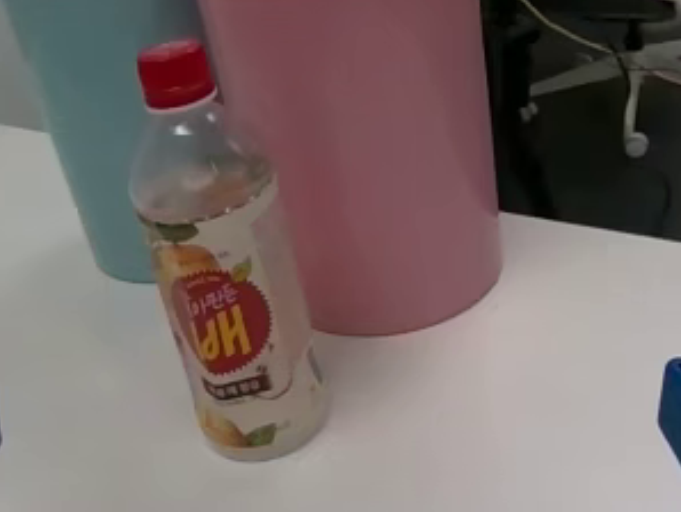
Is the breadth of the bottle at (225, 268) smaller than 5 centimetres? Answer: nope
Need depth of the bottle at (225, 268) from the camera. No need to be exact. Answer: 40 centimetres
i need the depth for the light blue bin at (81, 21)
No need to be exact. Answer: 54 centimetres
